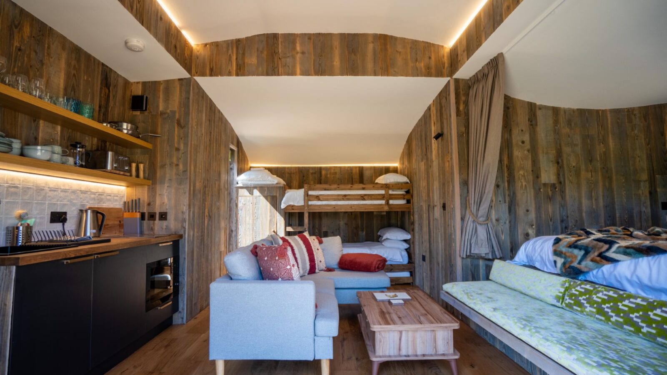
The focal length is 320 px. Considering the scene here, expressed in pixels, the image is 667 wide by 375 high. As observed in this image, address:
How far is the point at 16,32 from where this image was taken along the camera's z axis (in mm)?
2070

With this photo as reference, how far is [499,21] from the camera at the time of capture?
235 cm

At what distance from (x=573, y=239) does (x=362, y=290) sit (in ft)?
5.93

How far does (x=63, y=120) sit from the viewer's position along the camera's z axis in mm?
2238

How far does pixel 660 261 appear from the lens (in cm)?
162

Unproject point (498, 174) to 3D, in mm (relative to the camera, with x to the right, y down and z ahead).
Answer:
(1605, -123, 3086)

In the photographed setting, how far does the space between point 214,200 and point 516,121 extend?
345 cm

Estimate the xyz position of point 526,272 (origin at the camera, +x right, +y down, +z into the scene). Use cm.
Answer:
(134, 59, 220)

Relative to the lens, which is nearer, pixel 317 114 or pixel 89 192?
pixel 89 192

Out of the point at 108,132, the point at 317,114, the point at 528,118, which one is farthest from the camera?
the point at 317,114

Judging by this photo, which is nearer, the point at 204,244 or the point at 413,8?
the point at 413,8

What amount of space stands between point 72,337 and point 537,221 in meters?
3.75

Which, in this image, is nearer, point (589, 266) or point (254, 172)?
point (589, 266)

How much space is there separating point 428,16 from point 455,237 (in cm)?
209

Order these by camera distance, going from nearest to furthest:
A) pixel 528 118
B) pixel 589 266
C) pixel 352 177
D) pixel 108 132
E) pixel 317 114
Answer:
pixel 589 266 < pixel 108 132 < pixel 528 118 < pixel 317 114 < pixel 352 177

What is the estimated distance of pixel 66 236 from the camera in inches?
90.8

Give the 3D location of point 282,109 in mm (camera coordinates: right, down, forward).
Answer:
(-660, -1005, 4109)

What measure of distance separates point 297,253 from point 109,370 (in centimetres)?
158

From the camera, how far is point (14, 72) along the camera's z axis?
2.06m

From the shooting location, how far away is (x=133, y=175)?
2957 mm

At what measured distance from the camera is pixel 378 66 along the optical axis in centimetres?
329

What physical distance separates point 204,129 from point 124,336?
215 centimetres

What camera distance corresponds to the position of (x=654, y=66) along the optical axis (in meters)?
2.62
